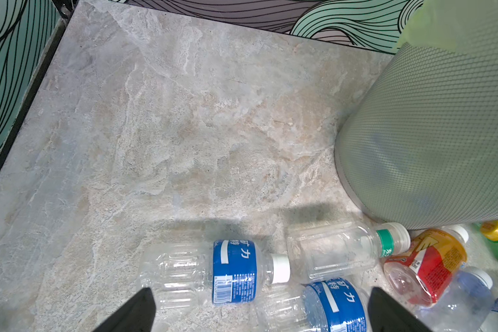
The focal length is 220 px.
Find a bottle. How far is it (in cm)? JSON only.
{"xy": [421, 271], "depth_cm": 27.5}
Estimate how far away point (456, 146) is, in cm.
20.4
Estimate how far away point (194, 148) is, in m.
0.333
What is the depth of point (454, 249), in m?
0.296
